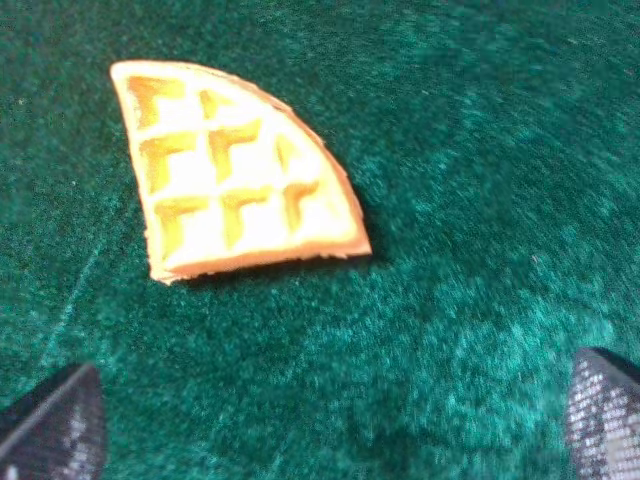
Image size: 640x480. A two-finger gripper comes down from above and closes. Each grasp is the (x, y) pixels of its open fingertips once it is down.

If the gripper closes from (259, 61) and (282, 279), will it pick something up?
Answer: Yes

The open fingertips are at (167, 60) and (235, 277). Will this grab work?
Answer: Yes

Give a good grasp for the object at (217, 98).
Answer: [[211, 295], [281, 84]]

